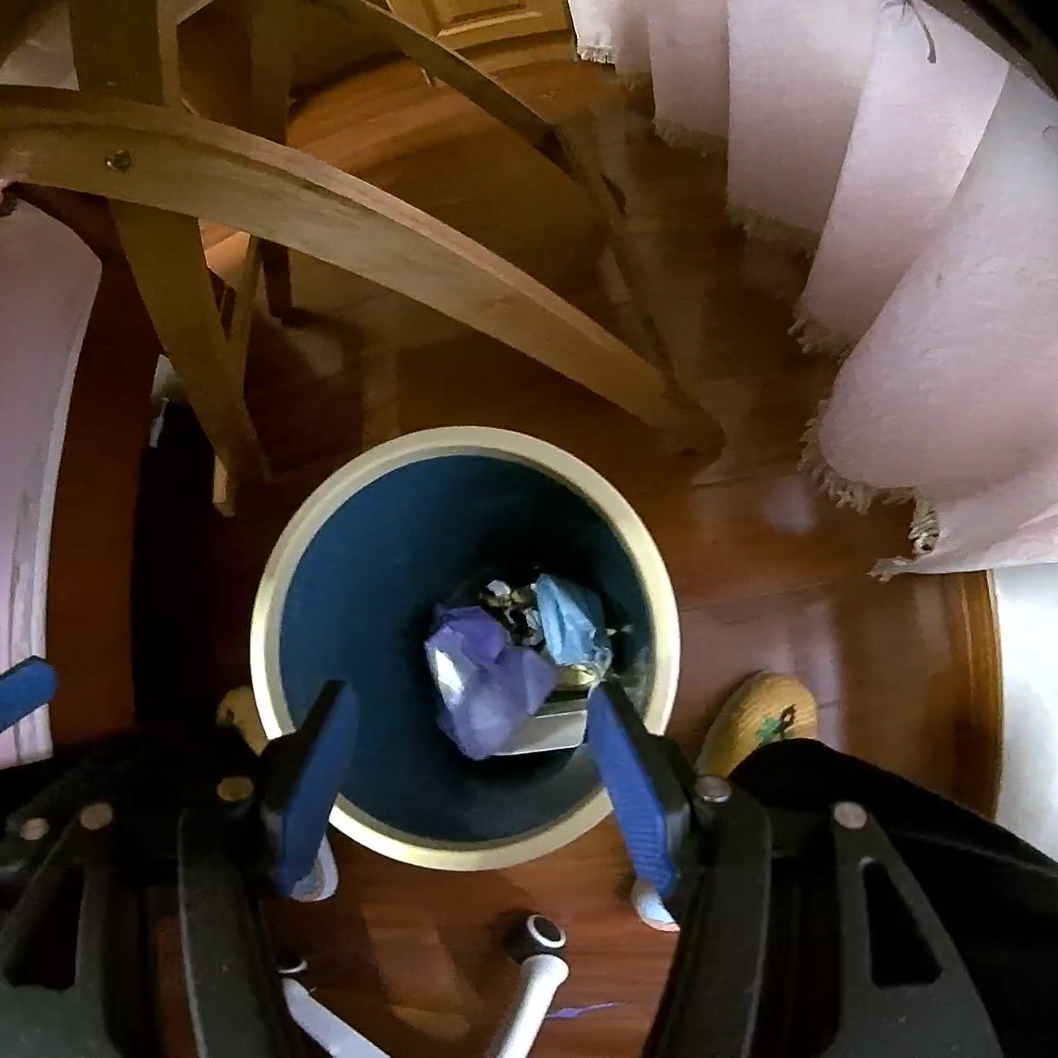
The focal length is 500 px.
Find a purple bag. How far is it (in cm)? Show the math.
Pixel: (495, 684)
Edge pixels: (426, 643), (524, 722)
Apparent size = √((524 - 426)² + (722 - 643)²) = 126 px
Real size ≈ 9.4 cm
Depth = focal length × real size / apparent size = 500 × 9.4 / 126 = 37.3 cm
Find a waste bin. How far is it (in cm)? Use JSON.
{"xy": [436, 509], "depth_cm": 33.7}
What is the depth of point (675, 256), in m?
0.468
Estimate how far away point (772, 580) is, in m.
0.396
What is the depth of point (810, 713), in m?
0.345
